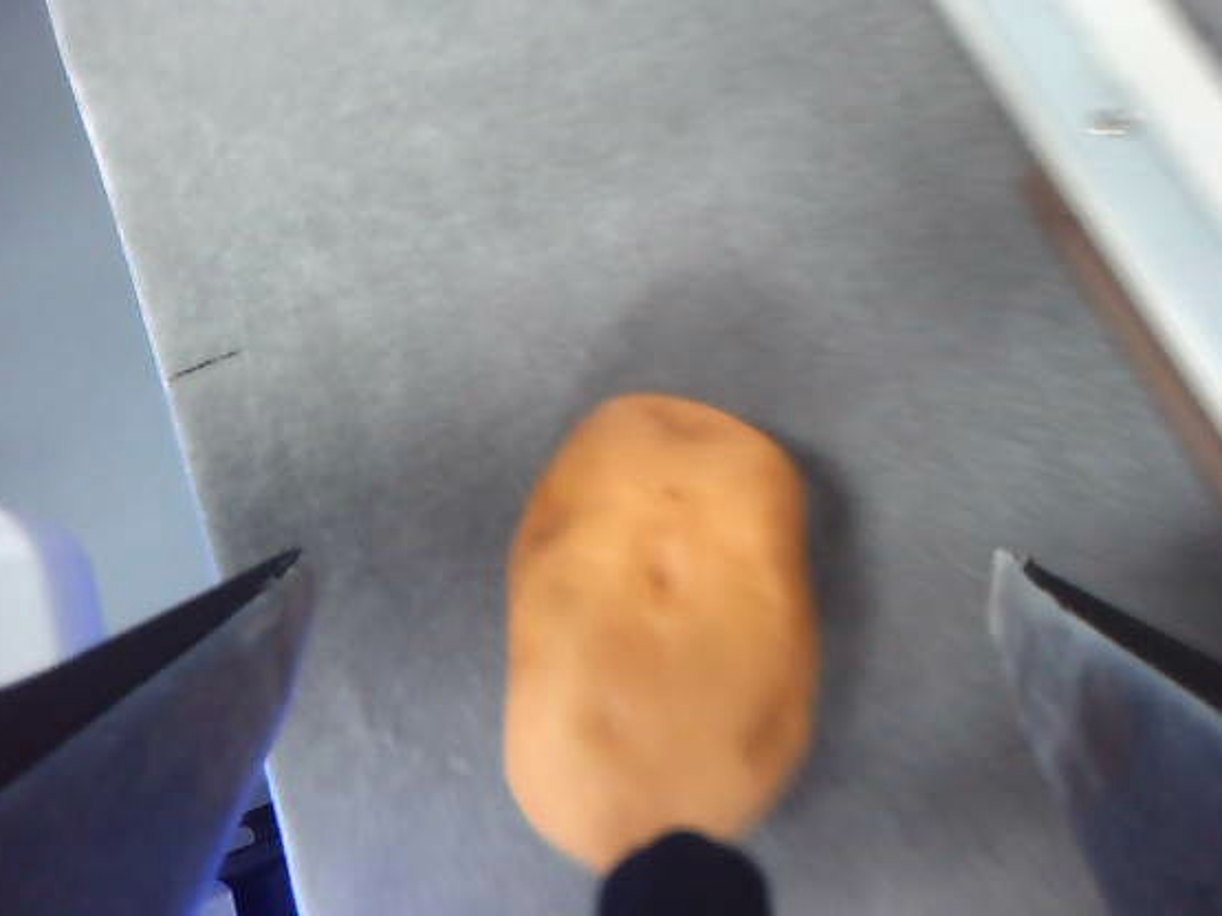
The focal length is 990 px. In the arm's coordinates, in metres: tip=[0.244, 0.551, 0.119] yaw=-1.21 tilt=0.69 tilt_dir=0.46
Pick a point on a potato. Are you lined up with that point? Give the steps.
Potato: at (661, 617)
Where the gripper would land, going straight down: (689, 608)
Error right in the picture ~ -0.005 m
Error up in the picture ~ -0.001 m
Picture right, in the arm's axes = (cos(yaw), sin(yaw)) = (cos(-1.21), sin(-1.21)) = (0.353, -0.936)
Picture up, in the arm's axes = (-sin(yaw), cos(yaw)) = (0.936, 0.353)
Move = error right * picture right + error up * picture up = -0.005 * (0.353, -0.936) + (-0.001) * (0.936, 0.353) = (-0.003, 0.004) m
Goal = tip + move = (0.244, 0.551) + (-0.003, 0.004) = (0.241, 0.555) m
Distance to move = sqrt((-0.003)**2 + 0.004**2) = 0.005 m
Lined up (within 0.02 m)? 0.005 < 0.02, so yes
